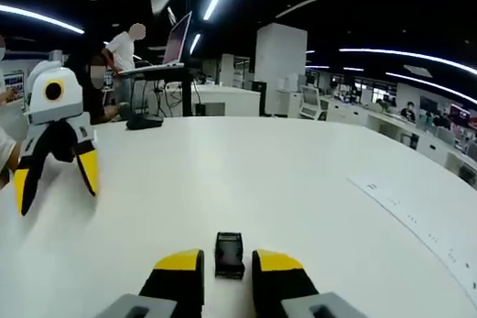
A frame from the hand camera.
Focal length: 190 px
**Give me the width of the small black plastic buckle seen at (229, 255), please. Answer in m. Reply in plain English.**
Probably around 0.019 metres.

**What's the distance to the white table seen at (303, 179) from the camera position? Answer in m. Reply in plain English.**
I'd say 0.247 metres.

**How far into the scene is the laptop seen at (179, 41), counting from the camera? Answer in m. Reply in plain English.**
Around 0.683 metres.

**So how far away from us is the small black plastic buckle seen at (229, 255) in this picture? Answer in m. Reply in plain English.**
0.125 metres or so.

